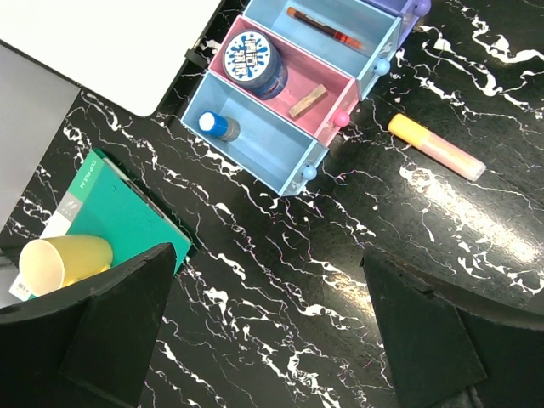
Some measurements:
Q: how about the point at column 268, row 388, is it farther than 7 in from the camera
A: yes
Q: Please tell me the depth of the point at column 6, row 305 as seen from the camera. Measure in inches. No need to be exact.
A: 23 in
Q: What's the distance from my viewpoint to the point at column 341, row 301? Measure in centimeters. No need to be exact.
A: 43 cm
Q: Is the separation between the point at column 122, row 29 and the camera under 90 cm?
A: yes
